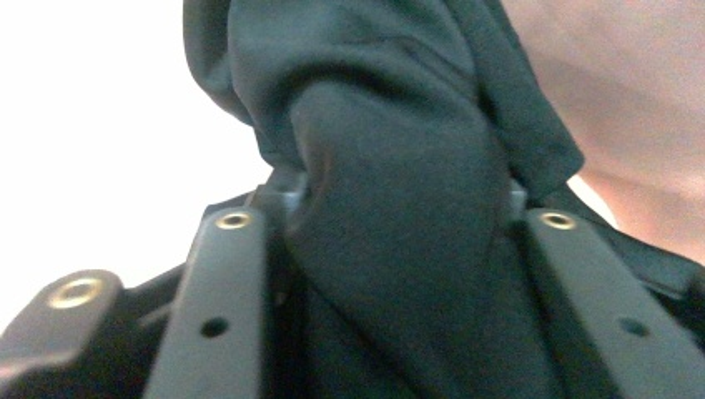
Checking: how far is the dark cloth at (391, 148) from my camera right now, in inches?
3.0in
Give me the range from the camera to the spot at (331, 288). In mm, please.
70mm
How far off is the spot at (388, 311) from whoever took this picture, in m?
0.068m
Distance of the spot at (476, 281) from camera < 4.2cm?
nope
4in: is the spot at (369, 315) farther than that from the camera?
nope
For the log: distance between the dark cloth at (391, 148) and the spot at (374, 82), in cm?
1.7cm
